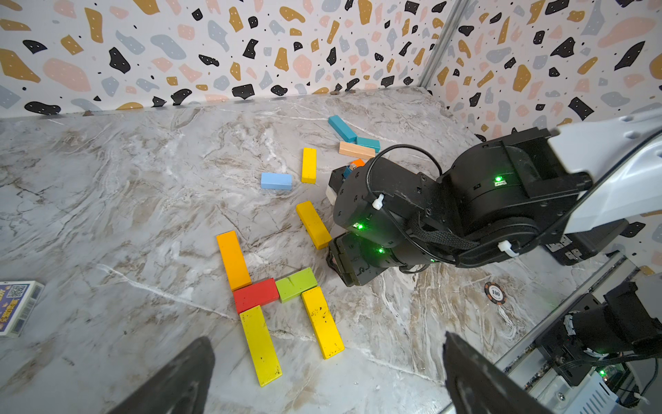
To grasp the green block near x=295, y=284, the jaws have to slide left.
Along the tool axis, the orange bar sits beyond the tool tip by 229 millimetres.
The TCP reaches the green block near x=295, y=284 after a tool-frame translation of 48 millimetres left, 161 millimetres down and 211 millimetres forward.
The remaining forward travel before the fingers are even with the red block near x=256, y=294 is 190 millimetres.
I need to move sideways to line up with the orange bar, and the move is 143 millimetres left.
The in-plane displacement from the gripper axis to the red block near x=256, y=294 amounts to 103 millimetres left and 160 millimetres down.
